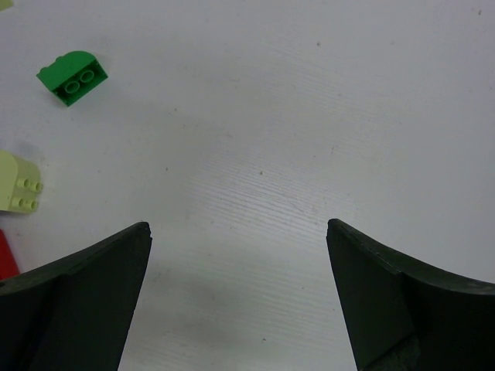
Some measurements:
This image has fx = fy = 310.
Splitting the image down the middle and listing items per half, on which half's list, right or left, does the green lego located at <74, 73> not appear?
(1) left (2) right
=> (2) right
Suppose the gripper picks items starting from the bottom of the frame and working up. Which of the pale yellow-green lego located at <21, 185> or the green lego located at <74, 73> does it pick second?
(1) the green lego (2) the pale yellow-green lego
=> (1) the green lego
